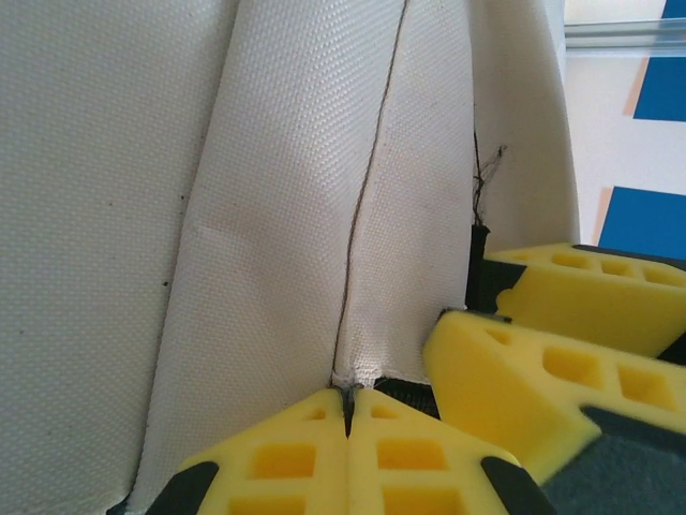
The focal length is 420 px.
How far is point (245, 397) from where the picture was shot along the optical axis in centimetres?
8.6

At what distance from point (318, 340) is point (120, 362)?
0.127ft

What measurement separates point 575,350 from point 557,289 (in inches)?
1.56

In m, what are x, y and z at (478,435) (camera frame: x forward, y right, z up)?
(0.084, 0.027, -0.036)

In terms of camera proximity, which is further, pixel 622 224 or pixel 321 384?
pixel 622 224

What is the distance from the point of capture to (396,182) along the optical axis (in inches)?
3.96

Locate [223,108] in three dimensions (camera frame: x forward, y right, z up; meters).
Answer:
(0.079, -0.023, 0.027)

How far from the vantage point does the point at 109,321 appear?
72 millimetres

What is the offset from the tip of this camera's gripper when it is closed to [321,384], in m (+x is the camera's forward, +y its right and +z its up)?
(0.001, -0.007, 0.006)

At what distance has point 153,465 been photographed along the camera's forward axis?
0.08m

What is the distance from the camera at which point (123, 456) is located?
3.10 inches

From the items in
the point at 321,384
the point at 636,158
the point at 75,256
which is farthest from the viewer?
the point at 636,158

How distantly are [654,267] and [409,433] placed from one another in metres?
0.10

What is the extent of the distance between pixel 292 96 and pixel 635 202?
0.76 metres

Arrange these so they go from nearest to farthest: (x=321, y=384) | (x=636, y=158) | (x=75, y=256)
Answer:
(x=75, y=256)
(x=321, y=384)
(x=636, y=158)

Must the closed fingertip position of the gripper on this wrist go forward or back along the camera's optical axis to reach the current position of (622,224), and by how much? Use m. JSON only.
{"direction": "forward", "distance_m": 0.586}

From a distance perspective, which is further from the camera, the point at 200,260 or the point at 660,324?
the point at 660,324

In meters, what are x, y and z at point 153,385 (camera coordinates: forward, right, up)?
(0.079, -0.036, -0.025)

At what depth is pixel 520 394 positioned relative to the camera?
0.08m

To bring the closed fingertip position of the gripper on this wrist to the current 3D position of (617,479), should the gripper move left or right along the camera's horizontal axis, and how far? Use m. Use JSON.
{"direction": "right", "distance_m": 0.042}

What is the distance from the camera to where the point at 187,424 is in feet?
0.27

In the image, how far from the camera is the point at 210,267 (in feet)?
0.26

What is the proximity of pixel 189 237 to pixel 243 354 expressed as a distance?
1.01 inches

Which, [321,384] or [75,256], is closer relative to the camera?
[75,256]

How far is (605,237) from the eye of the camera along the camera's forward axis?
69.1cm

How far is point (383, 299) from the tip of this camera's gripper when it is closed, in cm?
2.7
